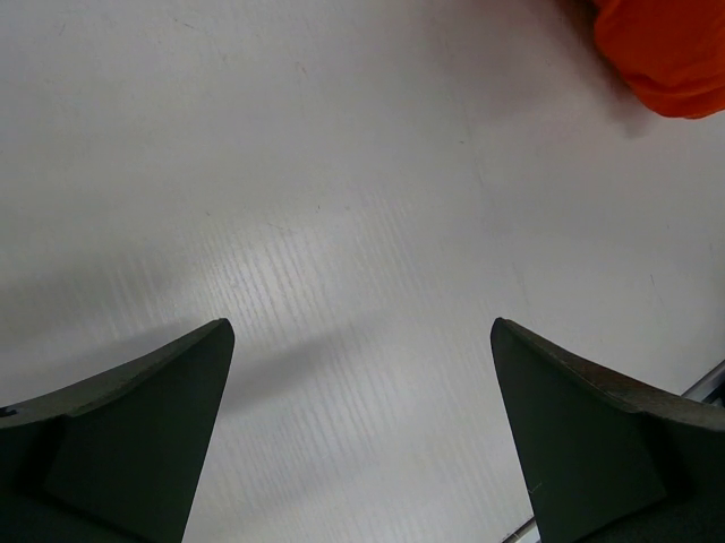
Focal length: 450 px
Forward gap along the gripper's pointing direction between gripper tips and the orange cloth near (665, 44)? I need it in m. around 0.19 m
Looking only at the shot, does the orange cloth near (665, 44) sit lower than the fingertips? no
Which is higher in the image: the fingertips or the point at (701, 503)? the fingertips
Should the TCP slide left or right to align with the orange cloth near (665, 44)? right
